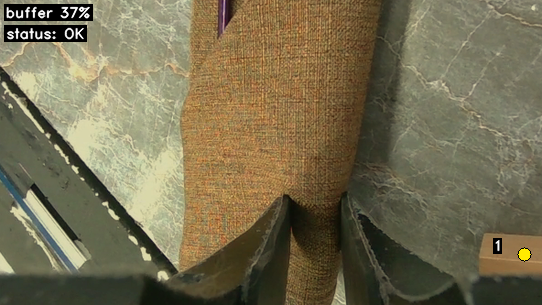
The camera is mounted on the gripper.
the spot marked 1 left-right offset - 0.07 metres to the right
